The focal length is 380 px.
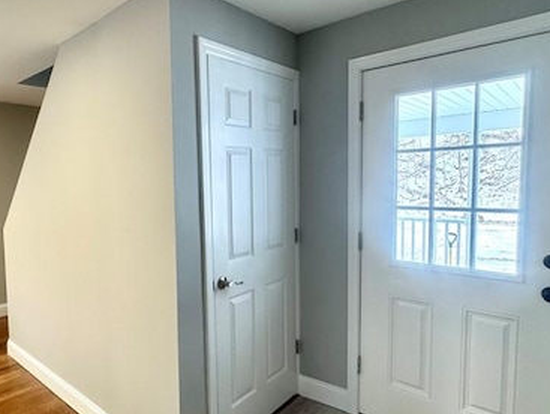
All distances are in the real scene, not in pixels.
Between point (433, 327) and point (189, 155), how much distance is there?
1.49 m

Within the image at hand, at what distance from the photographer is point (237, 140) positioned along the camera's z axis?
1915mm

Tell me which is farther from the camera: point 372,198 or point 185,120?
point 372,198

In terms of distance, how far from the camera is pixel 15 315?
9.01ft

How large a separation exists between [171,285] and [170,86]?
0.87m

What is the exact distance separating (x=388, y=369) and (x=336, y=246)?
2.36 ft

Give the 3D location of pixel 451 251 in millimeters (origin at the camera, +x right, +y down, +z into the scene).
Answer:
(834, 216, 1995)

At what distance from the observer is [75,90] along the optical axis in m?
2.06

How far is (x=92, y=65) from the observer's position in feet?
6.38

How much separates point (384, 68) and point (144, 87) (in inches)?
49.0

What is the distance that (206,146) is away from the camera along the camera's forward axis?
172 cm

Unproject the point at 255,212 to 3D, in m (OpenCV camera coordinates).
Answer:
(-0.12, 0.03, 2.06)

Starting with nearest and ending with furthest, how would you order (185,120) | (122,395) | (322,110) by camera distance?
(185,120) → (122,395) → (322,110)

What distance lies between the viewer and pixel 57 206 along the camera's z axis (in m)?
2.23

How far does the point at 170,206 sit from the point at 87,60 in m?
1.05

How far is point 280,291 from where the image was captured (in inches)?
89.8

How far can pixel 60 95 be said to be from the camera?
2.16 meters

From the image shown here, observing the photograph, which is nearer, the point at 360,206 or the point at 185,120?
the point at 185,120

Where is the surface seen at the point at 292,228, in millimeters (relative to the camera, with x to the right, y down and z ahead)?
(87, 134, 2361)

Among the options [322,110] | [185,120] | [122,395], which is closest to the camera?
[185,120]

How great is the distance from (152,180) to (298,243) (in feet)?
3.53

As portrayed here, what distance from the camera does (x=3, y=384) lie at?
2.42 m

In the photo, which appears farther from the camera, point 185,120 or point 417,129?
point 417,129
